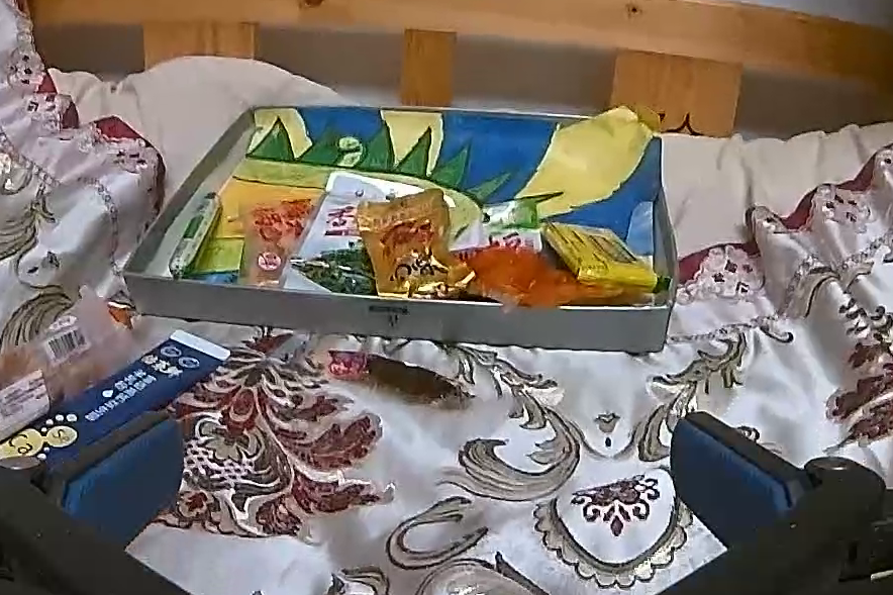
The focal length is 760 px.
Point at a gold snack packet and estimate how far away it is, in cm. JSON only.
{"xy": [404, 235], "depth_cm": 49.8}
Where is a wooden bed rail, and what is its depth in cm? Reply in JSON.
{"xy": [684, 53], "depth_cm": 62.6}
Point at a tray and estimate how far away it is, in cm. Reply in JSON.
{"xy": [179, 299], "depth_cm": 47.4}
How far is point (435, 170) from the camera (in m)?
0.62
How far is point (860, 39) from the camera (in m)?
0.60
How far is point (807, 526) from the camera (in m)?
0.07
